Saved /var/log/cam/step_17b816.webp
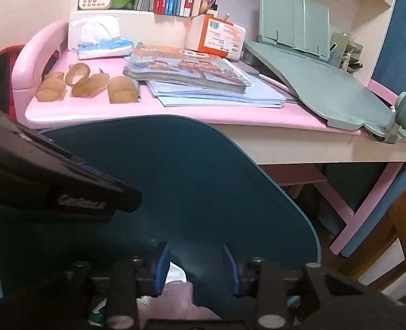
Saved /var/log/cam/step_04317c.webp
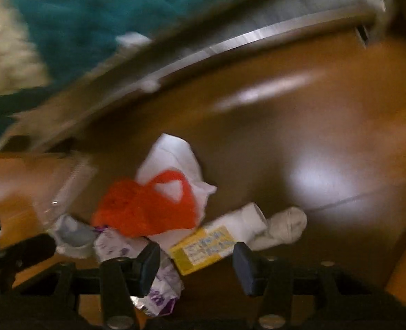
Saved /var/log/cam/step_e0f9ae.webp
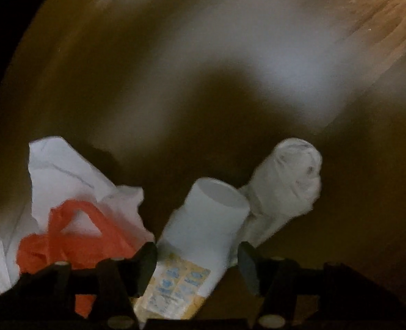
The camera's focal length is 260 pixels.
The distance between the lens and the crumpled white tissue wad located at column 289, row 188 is 15.3 cm.
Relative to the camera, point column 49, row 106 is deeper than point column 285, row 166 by 2.7 cm.
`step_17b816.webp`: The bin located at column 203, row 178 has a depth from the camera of 29.8 cm.
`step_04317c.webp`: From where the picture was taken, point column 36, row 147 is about 35.5 cm away.
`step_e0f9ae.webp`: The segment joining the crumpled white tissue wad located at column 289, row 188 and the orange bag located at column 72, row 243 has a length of 19.0 cm.
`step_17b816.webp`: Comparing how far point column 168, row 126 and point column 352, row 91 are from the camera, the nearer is point column 168, row 126.
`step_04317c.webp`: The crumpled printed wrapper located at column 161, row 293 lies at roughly 35.9 cm from the camera.
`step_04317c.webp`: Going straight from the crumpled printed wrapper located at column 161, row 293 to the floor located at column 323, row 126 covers 34.6 cm.
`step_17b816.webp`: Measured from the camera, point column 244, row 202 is 25.9 cm away.
